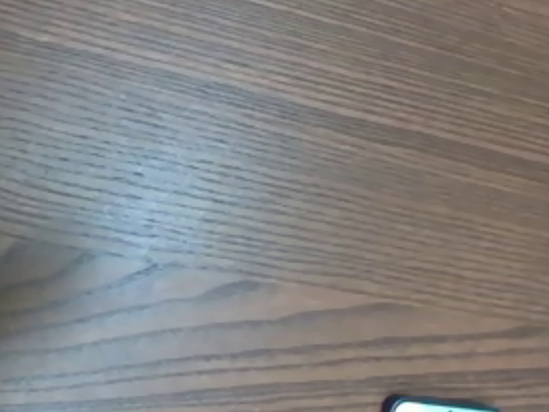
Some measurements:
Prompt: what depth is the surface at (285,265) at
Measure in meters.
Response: 0.332m, roughly.

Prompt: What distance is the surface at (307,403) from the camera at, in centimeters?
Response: The camera is 33.8cm from the surface at (307,403).

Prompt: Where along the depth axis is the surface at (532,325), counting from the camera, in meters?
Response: Maybe 0.402m.

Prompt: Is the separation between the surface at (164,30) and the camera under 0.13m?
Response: nope

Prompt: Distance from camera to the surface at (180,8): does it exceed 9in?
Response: yep

